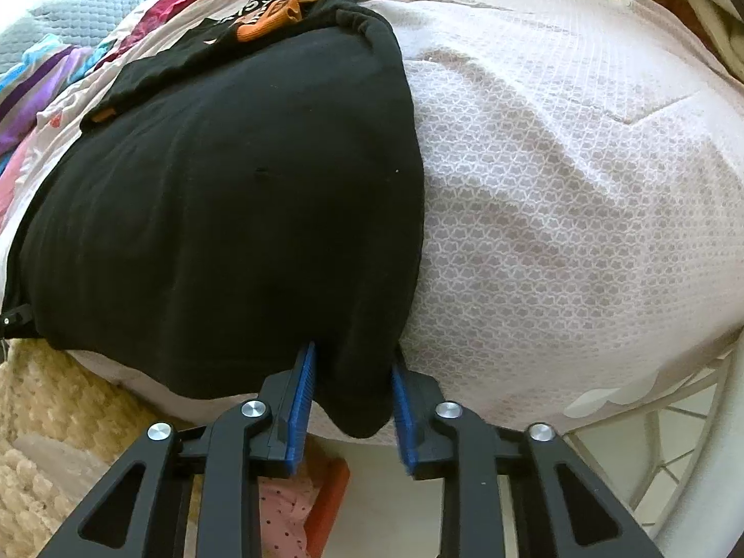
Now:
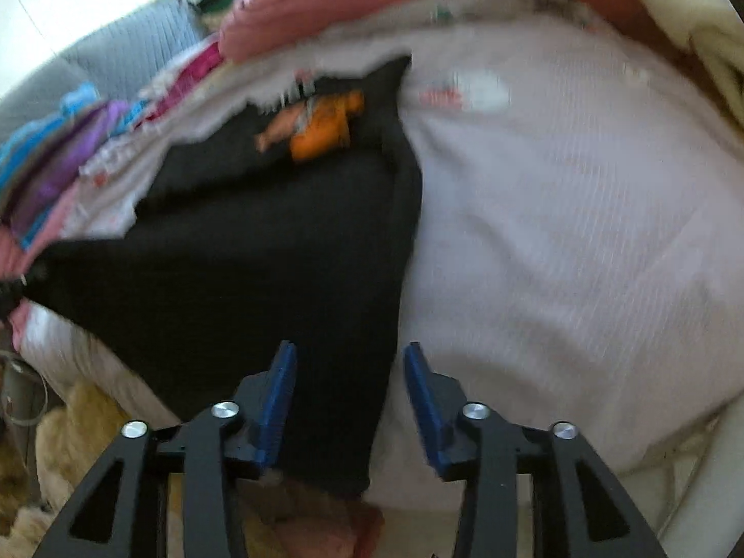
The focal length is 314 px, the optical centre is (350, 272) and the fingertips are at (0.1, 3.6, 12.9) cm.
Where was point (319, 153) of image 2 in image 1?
[268, 30]
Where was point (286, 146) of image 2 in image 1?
[234, 32]
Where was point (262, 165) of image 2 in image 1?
[206, 50]
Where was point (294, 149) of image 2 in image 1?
[241, 33]
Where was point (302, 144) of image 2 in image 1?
[251, 28]
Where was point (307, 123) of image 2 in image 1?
[259, 14]
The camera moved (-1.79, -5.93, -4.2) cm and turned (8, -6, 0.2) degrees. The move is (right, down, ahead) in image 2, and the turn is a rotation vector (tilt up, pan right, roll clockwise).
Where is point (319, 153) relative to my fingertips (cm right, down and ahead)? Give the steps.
Match in image 1: (268, 30)
Lens distortion: too large to triangulate
Depth by eye: about 26.2 cm
Right of the camera: about -2.7 cm
Down from the camera: about -10.5 cm
Offset = (right, down, depth) - fingertips = (-2.7, -10.5, 26.2) - (0.1, 3.6, 12.9) = (-2.8, -14.1, 13.3) cm
Would closing now pinch that exact spot? no
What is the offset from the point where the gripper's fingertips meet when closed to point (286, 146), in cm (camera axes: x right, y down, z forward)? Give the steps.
Match in image 1: (234, 32)
Lens distortion: too large to triangulate
Depth by eye: about 27.2 cm
Right of the camera: about -5.9 cm
Down from the camera: about -11.8 cm
Offset = (right, down, depth) - fingertips = (-5.9, -11.8, 27.2) - (0.1, 3.6, 12.9) = (-6.0, -15.4, 14.3) cm
Would closing now pinch that exact spot? no
